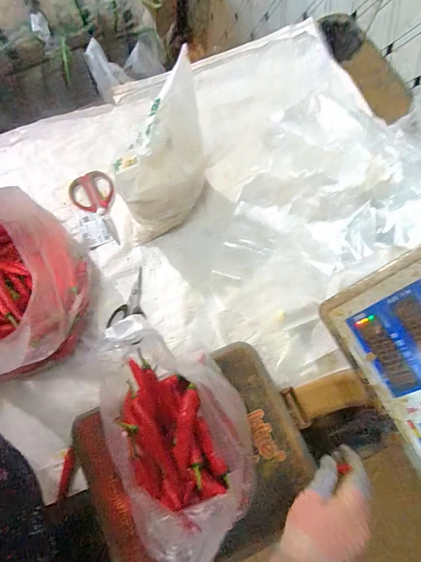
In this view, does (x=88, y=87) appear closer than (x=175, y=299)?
No

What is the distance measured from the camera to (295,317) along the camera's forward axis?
0.68 meters

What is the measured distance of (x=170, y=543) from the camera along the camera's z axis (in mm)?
337

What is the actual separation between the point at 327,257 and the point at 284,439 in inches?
15.52

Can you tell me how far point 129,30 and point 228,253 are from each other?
0.77 metres

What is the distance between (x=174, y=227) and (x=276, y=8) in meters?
0.96

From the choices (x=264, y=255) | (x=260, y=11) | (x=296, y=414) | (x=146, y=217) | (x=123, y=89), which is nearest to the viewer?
(x=296, y=414)

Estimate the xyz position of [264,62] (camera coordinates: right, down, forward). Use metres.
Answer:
(0.133, -0.545, 0.934)

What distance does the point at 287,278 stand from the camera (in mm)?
715

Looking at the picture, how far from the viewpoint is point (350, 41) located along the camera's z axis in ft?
3.37

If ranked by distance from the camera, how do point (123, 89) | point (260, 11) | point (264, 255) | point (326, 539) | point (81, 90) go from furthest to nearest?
point (260, 11), point (81, 90), point (123, 89), point (264, 255), point (326, 539)

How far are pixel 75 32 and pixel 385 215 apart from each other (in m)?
0.94

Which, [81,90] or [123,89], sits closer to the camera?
[123,89]

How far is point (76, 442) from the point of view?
0.52 metres

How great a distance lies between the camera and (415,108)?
79.1 centimetres

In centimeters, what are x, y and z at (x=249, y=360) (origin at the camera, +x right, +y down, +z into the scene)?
(6.5, 14.0, 54.8)

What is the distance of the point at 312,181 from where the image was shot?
0.71 meters

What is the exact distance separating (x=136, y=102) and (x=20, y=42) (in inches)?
14.59

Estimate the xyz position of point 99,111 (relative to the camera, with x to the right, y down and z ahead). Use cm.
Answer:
(-27.0, -39.4, 83.5)

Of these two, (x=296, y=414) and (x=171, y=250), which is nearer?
(x=296, y=414)

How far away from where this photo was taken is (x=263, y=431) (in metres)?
0.51

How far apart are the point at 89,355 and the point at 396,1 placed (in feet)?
3.59

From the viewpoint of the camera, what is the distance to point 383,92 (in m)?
0.99
